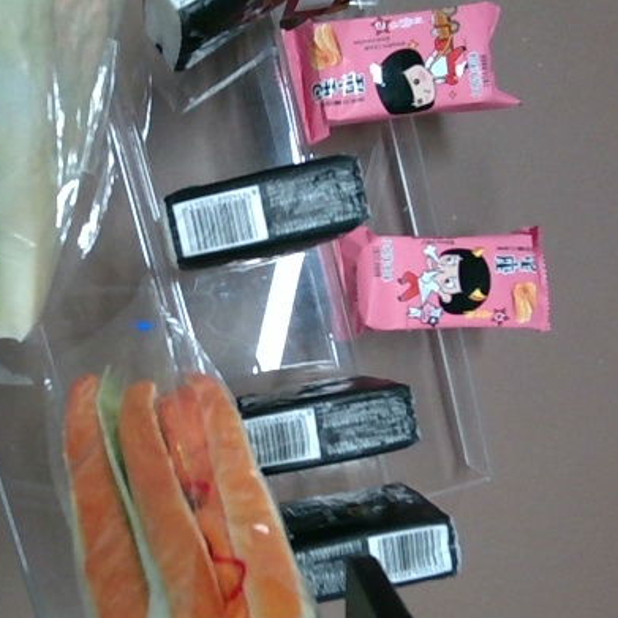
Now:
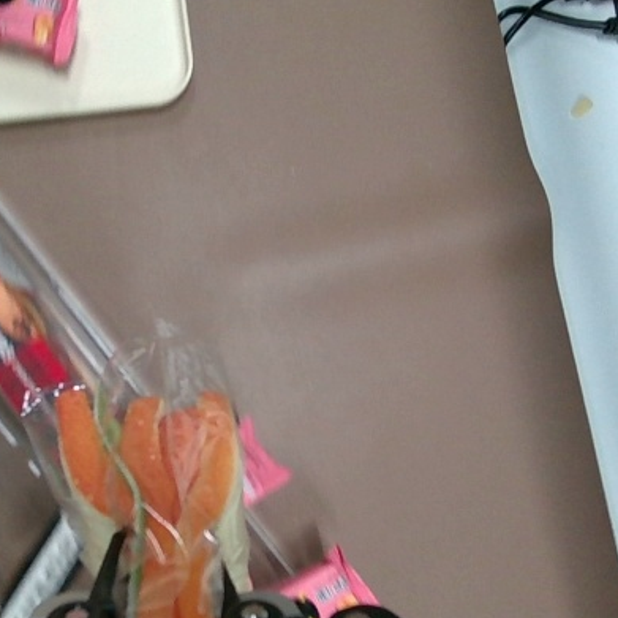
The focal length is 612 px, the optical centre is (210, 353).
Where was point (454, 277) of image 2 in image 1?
out of view
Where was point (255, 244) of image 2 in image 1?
out of view
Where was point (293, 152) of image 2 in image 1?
out of view
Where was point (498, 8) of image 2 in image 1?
out of view
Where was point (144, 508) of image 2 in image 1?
moved
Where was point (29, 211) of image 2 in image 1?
out of view
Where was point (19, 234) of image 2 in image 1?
out of view
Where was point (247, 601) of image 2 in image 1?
on the gripper
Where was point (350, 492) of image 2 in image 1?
[531, 210]
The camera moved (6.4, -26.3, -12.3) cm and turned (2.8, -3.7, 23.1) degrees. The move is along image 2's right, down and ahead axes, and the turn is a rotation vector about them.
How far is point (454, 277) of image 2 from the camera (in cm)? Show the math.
Same point in image 1: out of view, so can't triangulate
Depth ≈ 50.4 cm
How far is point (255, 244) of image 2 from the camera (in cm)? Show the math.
Same point in image 1: out of view, so can't triangulate
Depth ≈ 49.4 cm
